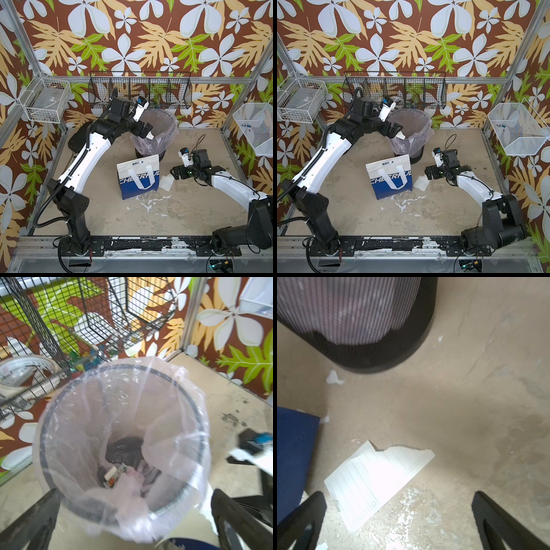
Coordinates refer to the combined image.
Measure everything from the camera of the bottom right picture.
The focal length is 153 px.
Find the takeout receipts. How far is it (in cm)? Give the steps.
Pixel: (377, 482)
Opposite edges: (354, 453), (394, 495)
Span in the image = √((394 − 354)² + (495 − 453)²) = 58 px
Real span ≈ 7.0 cm
Depth = focal length × real span / span in the image = 153 × 7.0 / 58 = 18.5 cm
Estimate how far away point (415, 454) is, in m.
0.186
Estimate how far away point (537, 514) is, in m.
0.152
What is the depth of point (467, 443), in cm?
17.8
